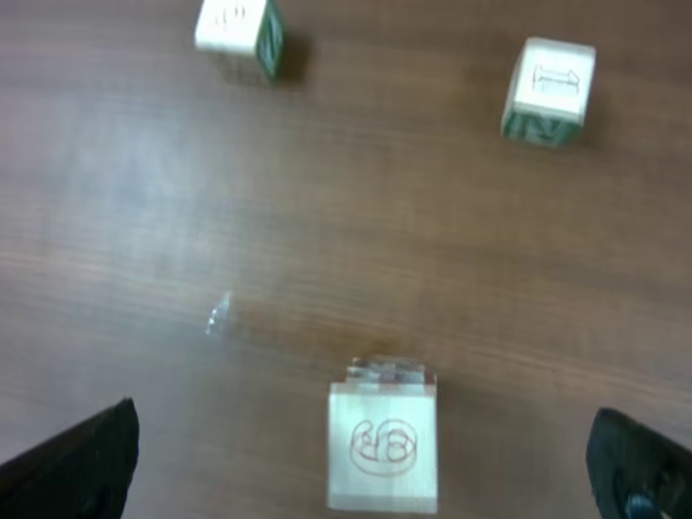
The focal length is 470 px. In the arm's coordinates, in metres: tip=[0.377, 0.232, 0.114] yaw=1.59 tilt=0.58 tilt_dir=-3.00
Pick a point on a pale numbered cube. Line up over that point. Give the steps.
Pale numbered cube: pixel (382, 413)
Going straight down, the gripper lands at: (372, 404)
Gap right in the picture ≈ 0.003 m
Gap up in the picture ≈ -0.002 m
Picture right, in the arm's axes = (cos(yaw), sin(yaw)) = (cos(1.59), sin(1.59)) = (-0.019, 1.000)
Picture up, in the arm's axes = (-sin(yaw), cos(yaw)) = (-1.000, -0.019)
Move = gap right × picture right + gap up × picture up = 0.003 × (-0.019, 1.000) + (-0.002) × (-1.000, -0.019) = (0.002, 0.003) m
Goal = tip + move = (0.377, 0.232) + (0.002, 0.003) = (0.379, 0.235) m
Distance to move = √(0.002² + 0.003²) = 0.004 m
Lined up already (within 0.02 m)? 0.004 < 0.02, so yes
